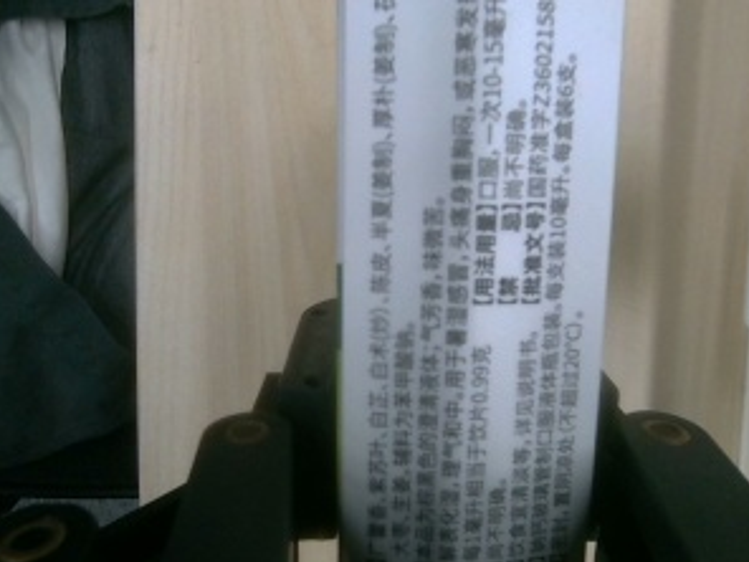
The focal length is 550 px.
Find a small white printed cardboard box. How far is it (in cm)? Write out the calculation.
Pixel: (482, 254)
Edges: (340, 302), (606, 304)
Apparent size = √((606 − 340)² + (304 − 302)²) = 266 px
True size ≈ 3.2 cm
Distance = focal length × true size / apparent size = 550 × 3.2 / 266 = 6.6 cm
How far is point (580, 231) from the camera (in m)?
0.063
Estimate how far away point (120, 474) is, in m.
0.331
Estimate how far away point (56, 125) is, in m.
0.259
